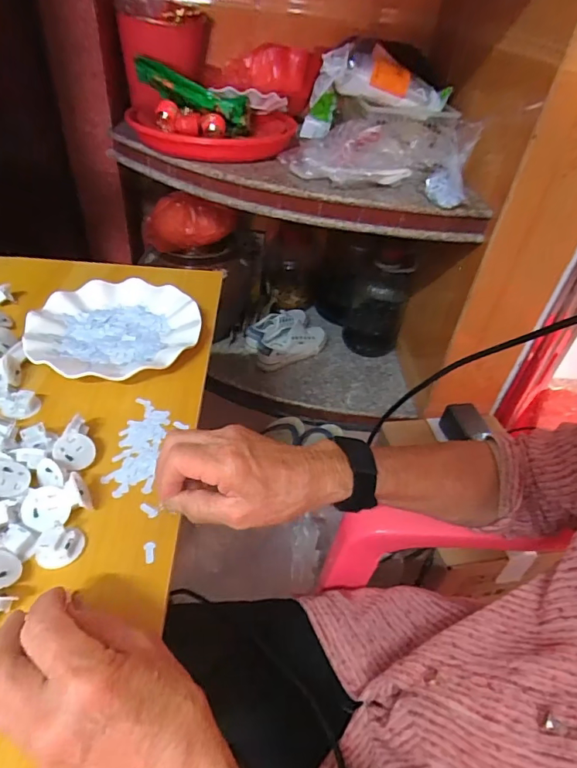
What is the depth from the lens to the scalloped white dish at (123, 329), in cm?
53.3
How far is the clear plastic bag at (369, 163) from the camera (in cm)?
86.6
